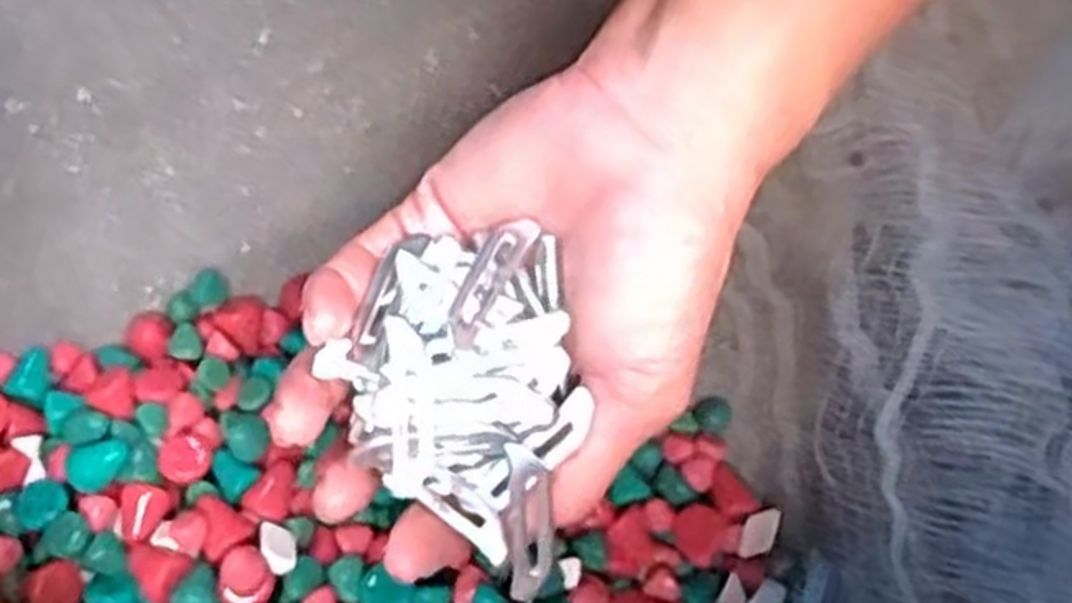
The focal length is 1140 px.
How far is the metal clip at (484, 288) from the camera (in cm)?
27.3
